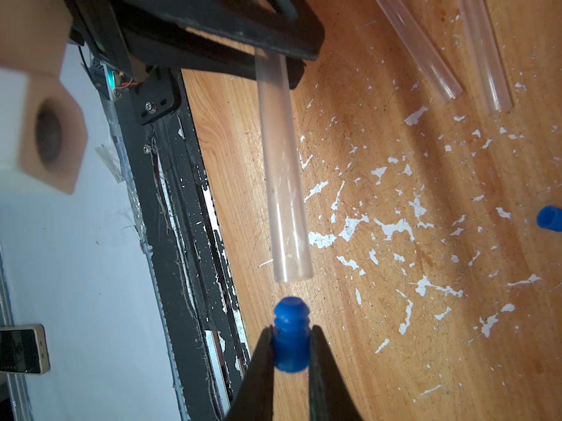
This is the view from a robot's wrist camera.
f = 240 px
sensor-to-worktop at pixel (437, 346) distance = 207 millimeters
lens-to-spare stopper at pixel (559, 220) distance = 160 millimeters
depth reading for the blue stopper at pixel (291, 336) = 86 millimeters
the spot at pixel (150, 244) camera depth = 333 millimeters
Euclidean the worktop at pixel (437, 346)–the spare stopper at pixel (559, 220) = 131 millimeters
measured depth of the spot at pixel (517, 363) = 185 millimeters
